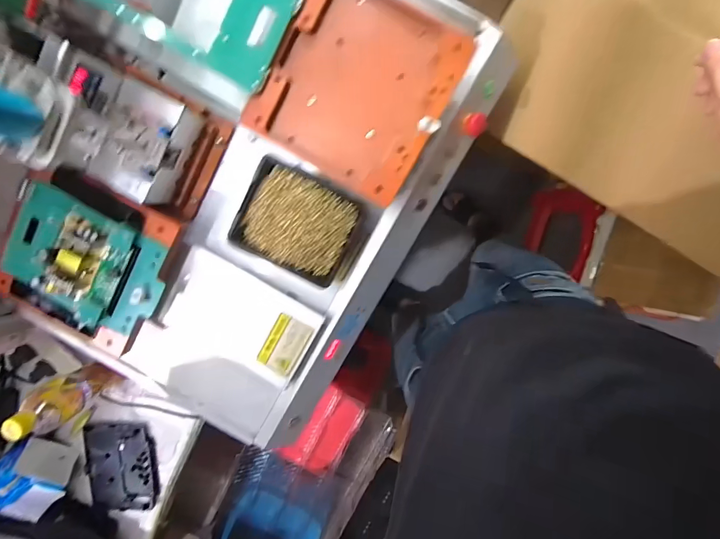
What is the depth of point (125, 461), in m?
0.74
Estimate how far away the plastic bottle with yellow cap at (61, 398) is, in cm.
61.3
